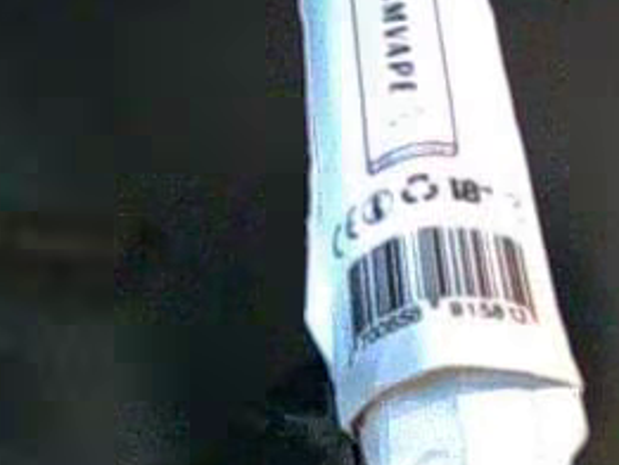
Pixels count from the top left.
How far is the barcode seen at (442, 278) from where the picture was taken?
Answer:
7.3 cm
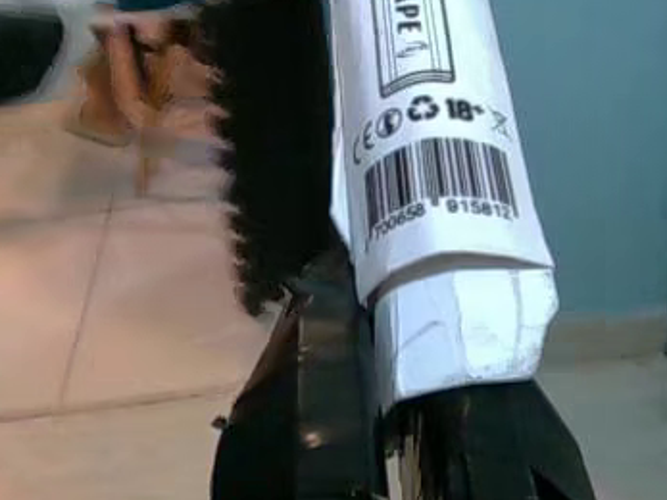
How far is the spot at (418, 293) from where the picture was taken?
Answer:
7.4 cm
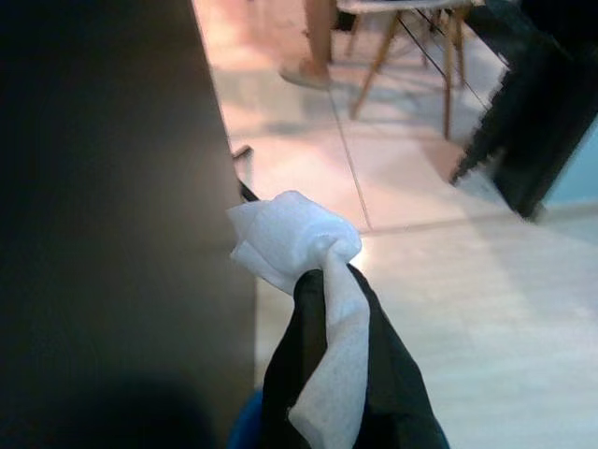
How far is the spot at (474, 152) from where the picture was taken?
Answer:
97.5 cm
